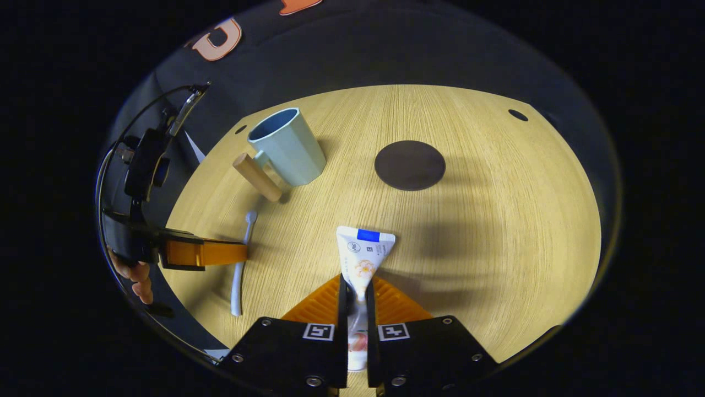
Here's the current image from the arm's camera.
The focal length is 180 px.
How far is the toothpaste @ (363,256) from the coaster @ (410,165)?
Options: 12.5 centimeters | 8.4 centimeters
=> 12.5 centimeters
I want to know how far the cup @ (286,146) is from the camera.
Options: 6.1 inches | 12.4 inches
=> 6.1 inches
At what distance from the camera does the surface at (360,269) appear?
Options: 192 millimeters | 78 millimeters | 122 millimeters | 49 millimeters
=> 122 millimeters
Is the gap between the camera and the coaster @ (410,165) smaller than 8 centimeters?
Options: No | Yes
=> No
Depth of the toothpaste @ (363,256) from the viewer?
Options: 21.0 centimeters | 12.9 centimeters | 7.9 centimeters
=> 12.9 centimeters
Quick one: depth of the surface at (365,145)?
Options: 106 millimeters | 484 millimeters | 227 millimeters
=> 227 millimeters
